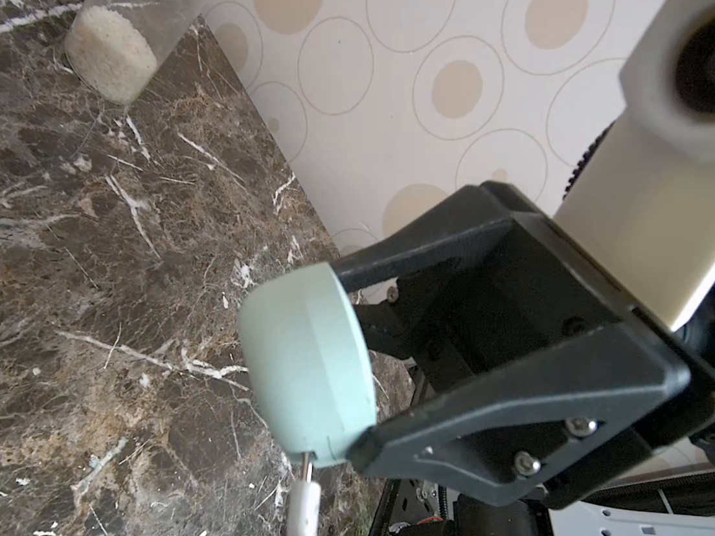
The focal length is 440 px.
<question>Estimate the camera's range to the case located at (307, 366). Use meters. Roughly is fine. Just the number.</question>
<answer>0.10</answer>
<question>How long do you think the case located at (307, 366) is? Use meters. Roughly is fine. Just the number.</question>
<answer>0.05</answer>
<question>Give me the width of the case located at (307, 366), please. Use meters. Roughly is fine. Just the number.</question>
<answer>0.03</answer>
